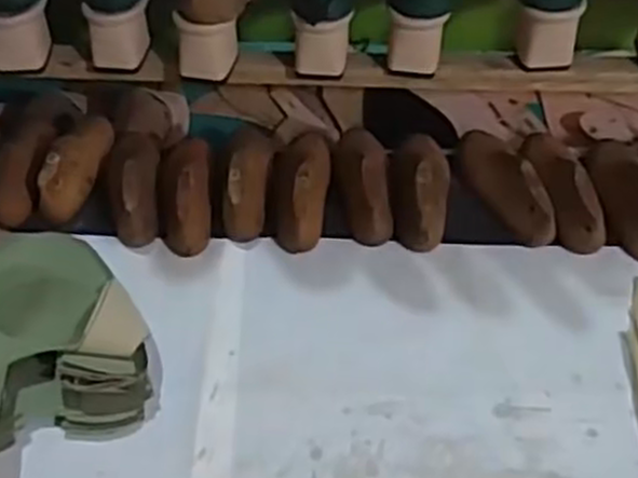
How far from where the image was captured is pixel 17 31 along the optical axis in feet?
2.422

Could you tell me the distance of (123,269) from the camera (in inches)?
29.75

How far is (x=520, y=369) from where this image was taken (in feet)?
2.285

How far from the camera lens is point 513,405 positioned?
0.679 meters

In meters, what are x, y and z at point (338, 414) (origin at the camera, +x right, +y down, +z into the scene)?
(0.014, 0.136, 0.678)

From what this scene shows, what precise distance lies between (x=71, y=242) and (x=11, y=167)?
11.2 cm

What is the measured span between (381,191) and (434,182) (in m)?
0.048

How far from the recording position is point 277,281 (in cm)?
75.0

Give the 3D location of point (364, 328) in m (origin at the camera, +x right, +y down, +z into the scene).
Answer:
(0.037, 0.074, 0.722)

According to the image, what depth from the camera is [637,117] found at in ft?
3.534

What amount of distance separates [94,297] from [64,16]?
0.327m

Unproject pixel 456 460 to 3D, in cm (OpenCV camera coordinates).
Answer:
(10.0, 16.2, 65.4)

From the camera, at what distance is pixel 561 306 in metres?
0.741

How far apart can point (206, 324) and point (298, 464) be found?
0.470ft

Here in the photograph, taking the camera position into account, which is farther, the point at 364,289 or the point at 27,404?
the point at 364,289

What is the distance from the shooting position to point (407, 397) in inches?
27.03

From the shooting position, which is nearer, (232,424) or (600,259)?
(232,424)

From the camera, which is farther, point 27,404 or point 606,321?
point 606,321

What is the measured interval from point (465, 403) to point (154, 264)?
0.292 metres

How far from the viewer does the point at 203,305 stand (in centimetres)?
73.6

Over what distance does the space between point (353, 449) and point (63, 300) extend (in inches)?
10.09
